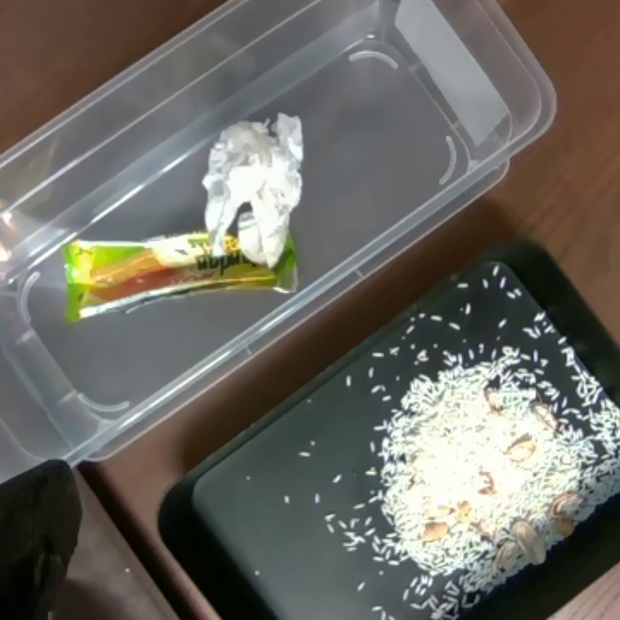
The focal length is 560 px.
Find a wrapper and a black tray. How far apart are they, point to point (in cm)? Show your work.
Wrapper: at (181, 272), depth ≈ 32.4 cm
Black tray: at (267, 519), depth ≈ 34.7 cm
Offset in the image plane ≈ 15.9 cm
Depth offset = 34.7 - 32.4 = 2.3 cm
Distance = sqrt(offset in the image plane^2 + depth offset^2) = sqrt(15.9^2 + 2.3^2) = 16.1 cm
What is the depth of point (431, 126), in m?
0.35
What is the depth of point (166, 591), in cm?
34.3
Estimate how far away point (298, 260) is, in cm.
35.1
